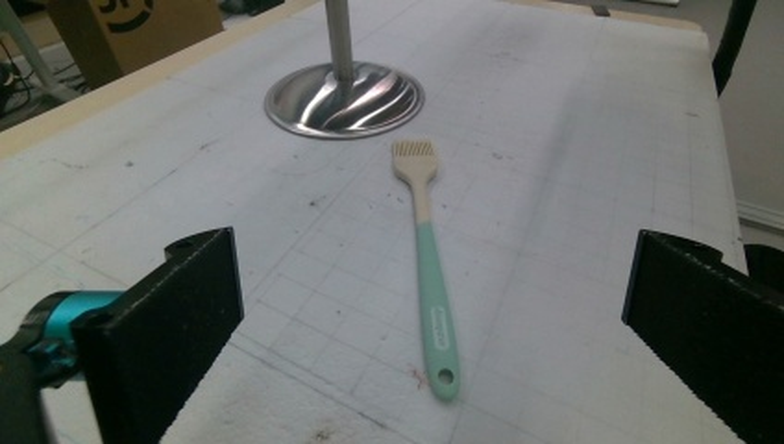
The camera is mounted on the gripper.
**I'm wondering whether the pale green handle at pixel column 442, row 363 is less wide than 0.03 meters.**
yes

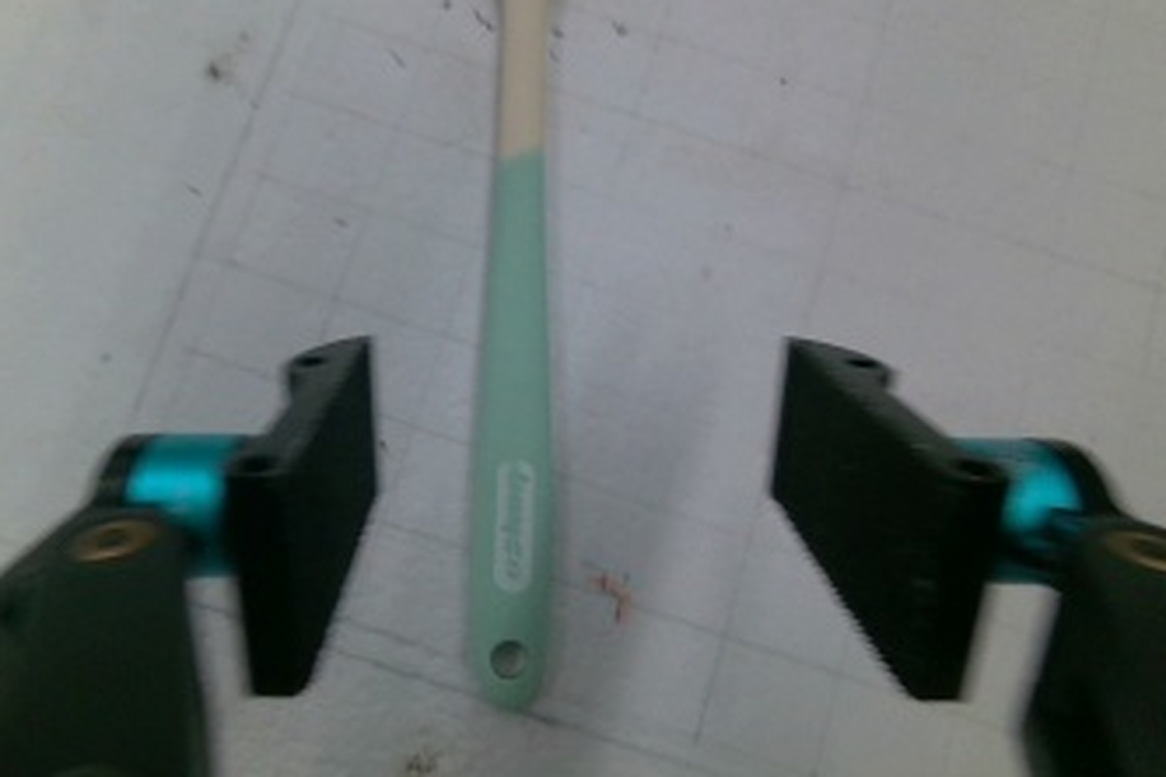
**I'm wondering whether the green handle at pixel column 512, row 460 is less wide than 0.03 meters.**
yes

